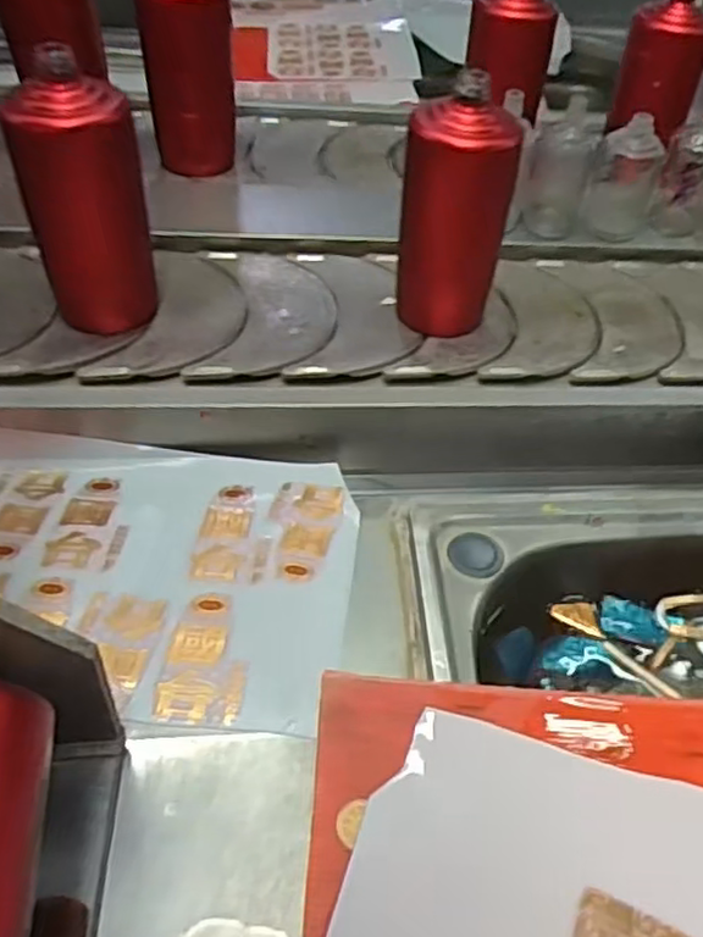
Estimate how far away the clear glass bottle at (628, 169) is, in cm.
76.9
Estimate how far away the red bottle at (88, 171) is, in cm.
57.8
